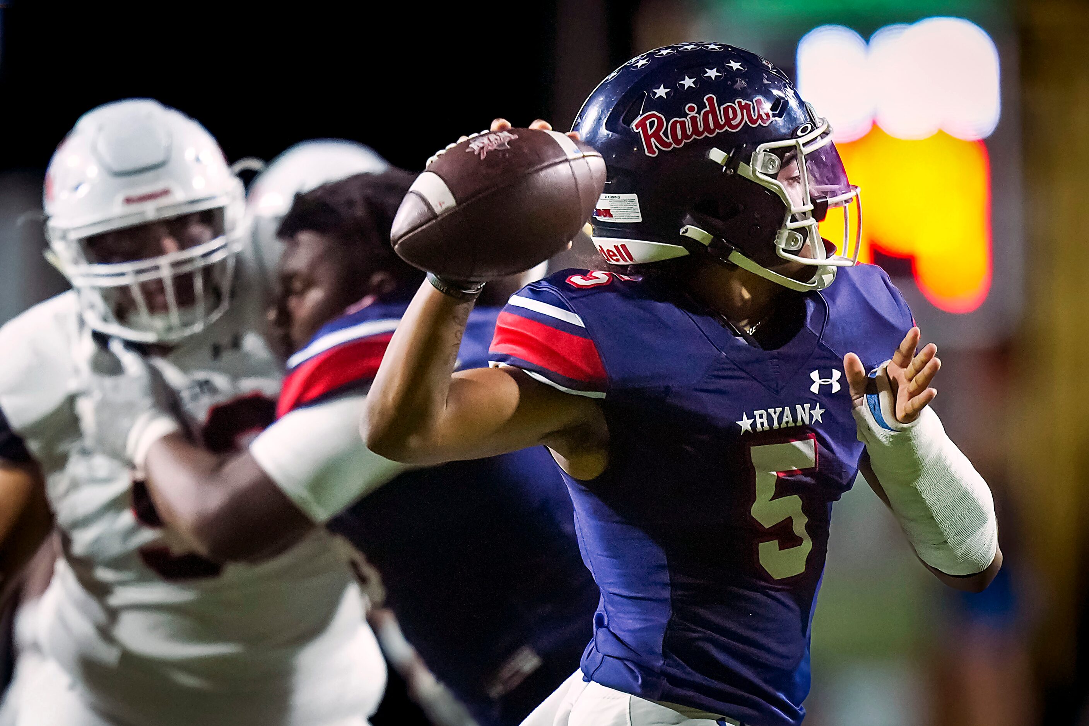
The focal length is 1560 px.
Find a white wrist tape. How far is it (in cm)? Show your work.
Location: (928, 484)
Opposite edges: (871, 374), (982, 569)
Size in pixels = √((982 − 871)² + (569 − 374)²) = 224 px
True size ≈ 23.1 cm
Depth = focal length × true size / size in pixels = 1560 × 23.1 / 224 = 160.9 cm
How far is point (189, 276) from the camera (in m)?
1.898
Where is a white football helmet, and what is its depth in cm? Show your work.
Location: (132, 195)
Opposite edges: (119, 101), (169, 341)
Size in pixels = √((169 − 119)² + (341 − 101)²) = 245 px
True size ≈ 29.6 cm
Depth = focal length × true size / size in pixels = 1560 × 29.6 / 245 = 188.5 cm
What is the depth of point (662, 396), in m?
1.501
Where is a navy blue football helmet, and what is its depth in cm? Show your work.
Location: (717, 164)
Opposite edges: (588, 99), (858, 241)
Size in pixels = √((858 − 588)² + (241 − 99)²) = 305 px
True size ≈ 30.3 cm
Depth = focal length × true size / size in pixels = 1560 × 30.3 / 305 = 155.0 cm
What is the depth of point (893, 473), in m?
1.579
